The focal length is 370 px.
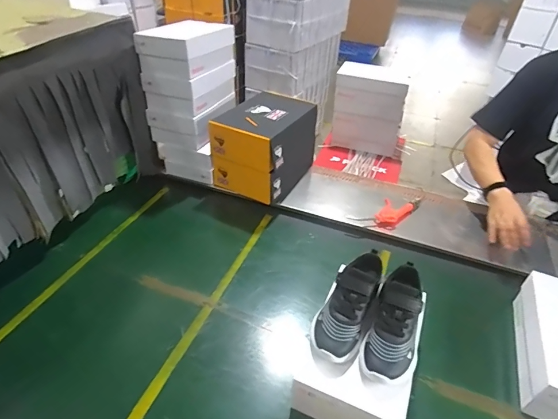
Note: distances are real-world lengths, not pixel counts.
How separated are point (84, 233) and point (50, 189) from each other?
17.6 cm

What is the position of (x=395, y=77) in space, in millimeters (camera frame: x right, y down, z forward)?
(502, -568, 1608)

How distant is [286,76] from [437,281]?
1747mm

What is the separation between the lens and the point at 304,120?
1165 mm

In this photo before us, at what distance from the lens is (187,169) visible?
1.218m

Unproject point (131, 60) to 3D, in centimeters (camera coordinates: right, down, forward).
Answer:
(-41.7, -42.1, 105.3)

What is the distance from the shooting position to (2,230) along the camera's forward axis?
2.634ft

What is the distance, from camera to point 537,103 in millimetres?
1070

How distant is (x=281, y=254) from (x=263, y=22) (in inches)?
69.31

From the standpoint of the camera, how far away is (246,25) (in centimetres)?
227.4

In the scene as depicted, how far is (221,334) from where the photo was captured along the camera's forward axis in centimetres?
80.3

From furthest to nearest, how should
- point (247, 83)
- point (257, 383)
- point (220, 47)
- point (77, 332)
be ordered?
point (247, 83)
point (220, 47)
point (77, 332)
point (257, 383)

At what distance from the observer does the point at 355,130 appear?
5.624 ft

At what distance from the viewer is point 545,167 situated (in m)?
1.083

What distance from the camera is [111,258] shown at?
101.2 centimetres

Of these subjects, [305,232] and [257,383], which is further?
[305,232]

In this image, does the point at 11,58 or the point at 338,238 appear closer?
the point at 11,58

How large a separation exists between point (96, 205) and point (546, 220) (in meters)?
1.396

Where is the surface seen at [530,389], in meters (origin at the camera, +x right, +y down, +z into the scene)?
(0.471, 0.337, 0.695)

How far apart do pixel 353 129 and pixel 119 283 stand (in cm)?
118.4

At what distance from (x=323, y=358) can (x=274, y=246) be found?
1.426ft

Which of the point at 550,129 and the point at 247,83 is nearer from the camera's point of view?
the point at 550,129

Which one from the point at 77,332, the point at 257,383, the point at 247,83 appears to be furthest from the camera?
the point at 247,83
